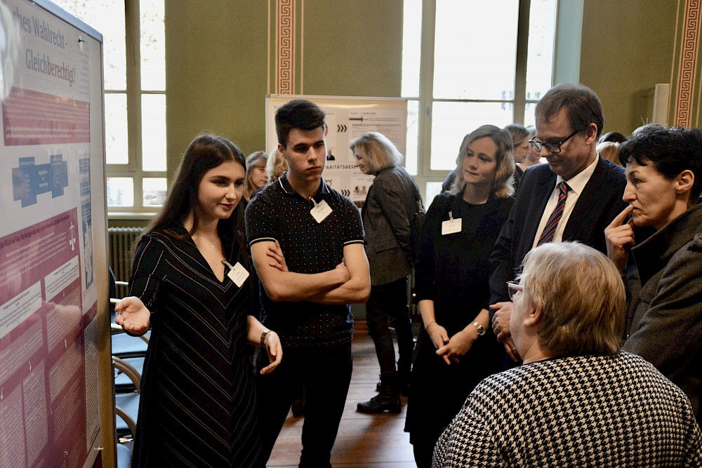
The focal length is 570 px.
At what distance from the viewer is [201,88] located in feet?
16.6

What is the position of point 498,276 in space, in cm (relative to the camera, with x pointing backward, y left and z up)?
(-209, -54, -15)

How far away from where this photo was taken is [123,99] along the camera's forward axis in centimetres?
539

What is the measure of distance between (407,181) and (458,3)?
2.72 m

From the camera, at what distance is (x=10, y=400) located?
0.87 metres

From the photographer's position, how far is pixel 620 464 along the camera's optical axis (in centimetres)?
106

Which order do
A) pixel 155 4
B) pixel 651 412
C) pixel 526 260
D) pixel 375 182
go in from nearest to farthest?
pixel 651 412 → pixel 526 260 → pixel 375 182 → pixel 155 4

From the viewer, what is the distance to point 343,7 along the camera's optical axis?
16.6 feet

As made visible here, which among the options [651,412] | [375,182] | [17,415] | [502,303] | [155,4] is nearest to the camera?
[17,415]

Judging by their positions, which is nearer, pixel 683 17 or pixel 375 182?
pixel 375 182

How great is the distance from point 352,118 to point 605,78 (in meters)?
2.47

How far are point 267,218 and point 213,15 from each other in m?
3.60

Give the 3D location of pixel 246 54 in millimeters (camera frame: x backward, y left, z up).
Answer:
(-5047, 925, 1585)

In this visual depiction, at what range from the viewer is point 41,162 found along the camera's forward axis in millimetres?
981

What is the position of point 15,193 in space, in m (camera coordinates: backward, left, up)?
(-0.87, 0.51, 0.06)

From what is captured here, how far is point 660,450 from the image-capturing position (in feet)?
3.54

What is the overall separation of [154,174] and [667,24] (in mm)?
5035

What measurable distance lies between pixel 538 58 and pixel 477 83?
0.70 metres

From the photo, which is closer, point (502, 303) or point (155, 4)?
point (502, 303)

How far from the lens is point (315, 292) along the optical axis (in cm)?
198

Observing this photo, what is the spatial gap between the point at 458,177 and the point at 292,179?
0.76 meters

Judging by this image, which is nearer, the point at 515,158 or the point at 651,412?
the point at 651,412

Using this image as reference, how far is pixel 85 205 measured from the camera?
1.28 m
